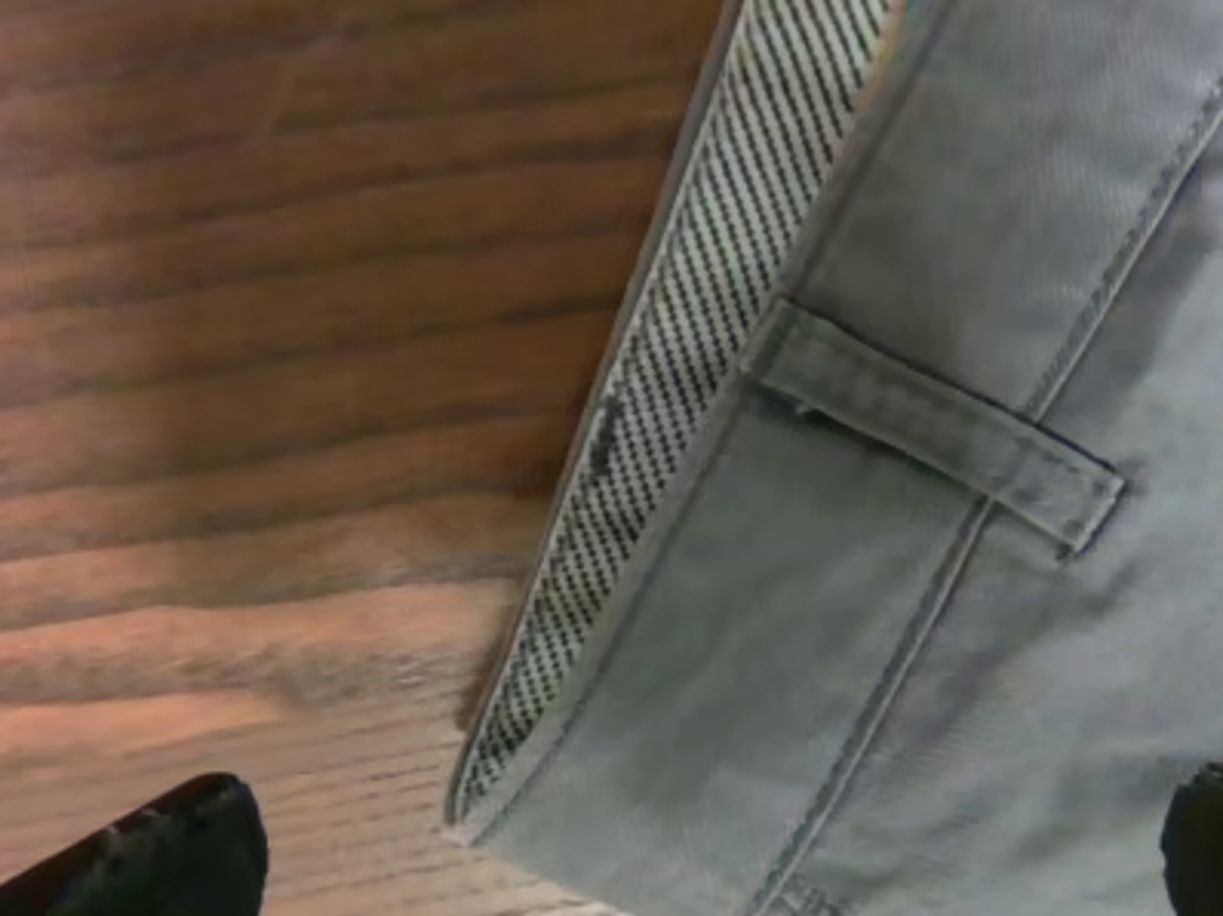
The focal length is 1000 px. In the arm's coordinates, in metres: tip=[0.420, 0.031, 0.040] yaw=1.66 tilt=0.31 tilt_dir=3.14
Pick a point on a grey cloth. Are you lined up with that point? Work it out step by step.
Grey cloth: at (1184, 477)
Going straight down, the gripper lands at: (701, 650)
Error right in the picture ≈ 0.070 m
Error up in the picture ≈ 0.026 m
Picture right, in the arm's axes = (cos(yaw), sin(yaw)) = (cos(1.66), sin(1.66)) = (-0.089, 0.996)
Picture up, in the arm's axes = (-sin(yaw), cos(yaw)) = (-0.996, -0.089)
Move = error right * picture right + error up * picture up = 0.070 * (-0.089, 0.996) + 0.026 * (-0.996, -0.089) = (-0.032, 0.067) m
Target = tip + move = (0.420, 0.031) + (-0.032, 0.067) = (0.388, 0.098) m
Length of the move = sqrt((-0.032)^2 + 0.067^2) = 0.074 m
Lined up (within 0.02 m)? 0.074 >= 0.02, so no
